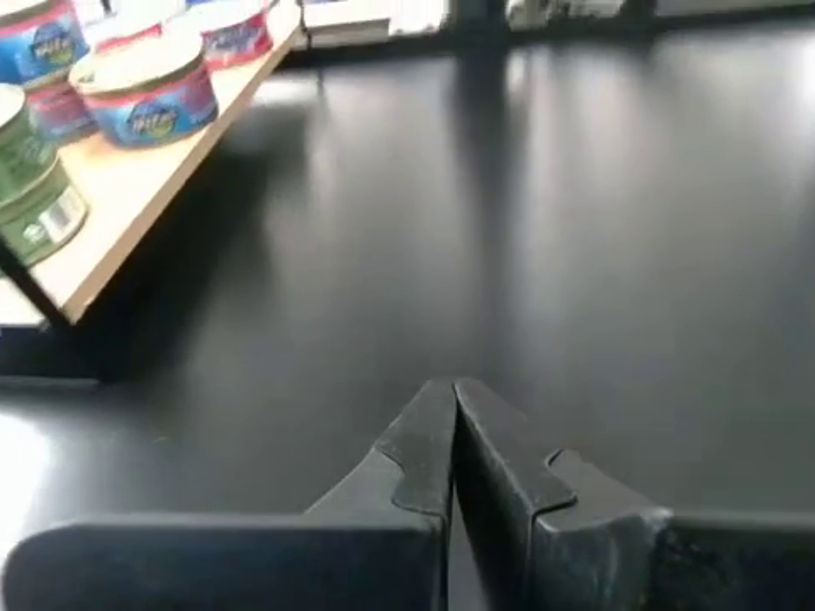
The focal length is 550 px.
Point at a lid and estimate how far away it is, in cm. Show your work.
Position in the image: (118, 68)
Edge pixels: (72, 81), (201, 44)
Apparent size = sqrt((201 - 72)**2 + (81 - 44)**2) = 134 px
True size ~ 8.1 cm
Depth = focal length * true size / apparent size = 550 * 8.1 / 134 = 33.2 cm
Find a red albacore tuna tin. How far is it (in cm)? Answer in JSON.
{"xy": [245, 36], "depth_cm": 42.9}
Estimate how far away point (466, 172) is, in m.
0.359
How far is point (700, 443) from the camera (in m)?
0.203
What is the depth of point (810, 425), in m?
0.201
